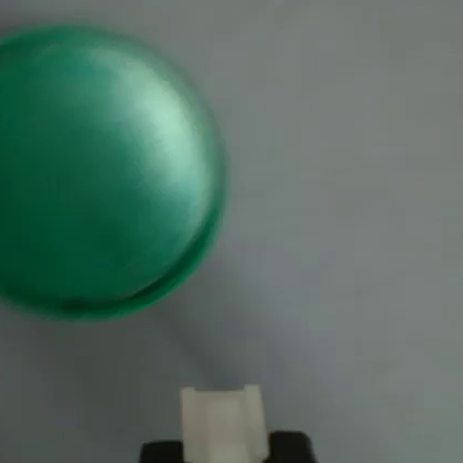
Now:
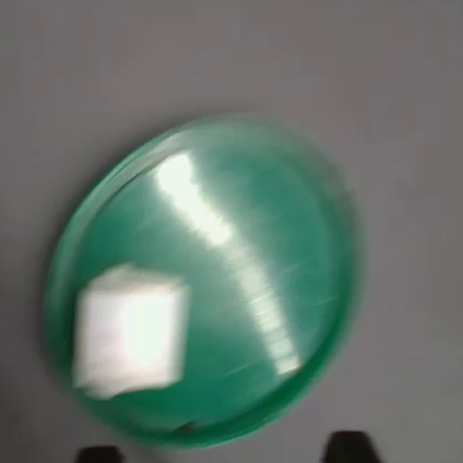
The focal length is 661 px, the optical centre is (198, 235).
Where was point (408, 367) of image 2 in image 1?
[318, 273]
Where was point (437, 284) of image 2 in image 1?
[351, 189]
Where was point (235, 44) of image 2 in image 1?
out of view
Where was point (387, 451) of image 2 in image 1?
[294, 354]
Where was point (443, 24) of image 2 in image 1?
out of view
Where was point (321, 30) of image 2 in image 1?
out of view
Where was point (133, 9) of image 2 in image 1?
out of view
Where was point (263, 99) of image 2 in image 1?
out of view
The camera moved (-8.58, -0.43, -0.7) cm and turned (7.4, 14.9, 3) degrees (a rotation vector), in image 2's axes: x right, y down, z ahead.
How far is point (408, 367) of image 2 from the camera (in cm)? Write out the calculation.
Match in image 1: (318, 273)
Lens distortion: small
With the camera's turn undone = (318, 273) rotated by (-7.4, -14.9, -3) degrees = (149, 357)
Shift in x = 149 - 408 = -259 px
Pixels from centre = 149 - 198 = -49 px
Depth = (focal length * move right - pixels from centre * move ahead) / shift = (661 * (-8.58) - (-49) * (-0.7)) / (-259) = (-5671.38 - 34.3) / (-259) = -5705.68 / (-259) = 22.0 cm
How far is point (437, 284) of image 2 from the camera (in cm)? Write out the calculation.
Match in image 1: (351, 189)
Lens distortion: small
With the camera's turn undone = (351, 189) rotated by (-7.4, -14.9, -3) degrees = (176, 272)
Shift in x = 176 - 437 = -261 px
Pixels from centre = 176 - 198 = -22 px
Depth = (focal length * move right - pixels from centre * move ahead) / shift = (661 * (-8.58) - (-22) * (-0.7)) / (-261) = (-5671.38 - 15.4) / (-261) = -5686.78 / (-261) = 21.8 cm
